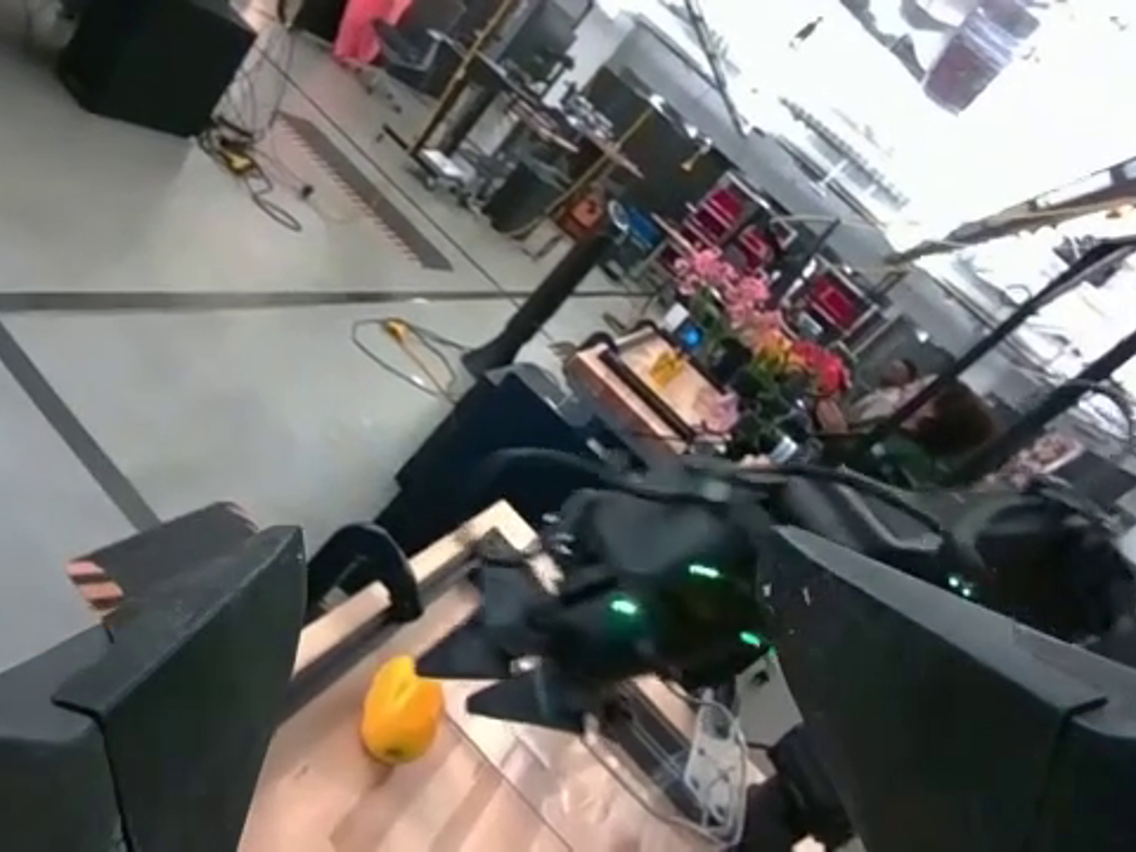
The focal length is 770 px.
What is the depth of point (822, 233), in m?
4.705
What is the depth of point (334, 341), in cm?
292.4
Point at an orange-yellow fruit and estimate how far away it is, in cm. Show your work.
Pixel: (405, 699)
Edges: (368, 695), (435, 729)
Span in pixels = sqrt((435 - 368)^2 + (729 - 695)^2) = 75 px
Physical span: about 5.2 cm
Distance = focal length * physical span / span in pixels = 770 * 5.2 / 75 = 53.4 cm
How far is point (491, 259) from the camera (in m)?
5.138
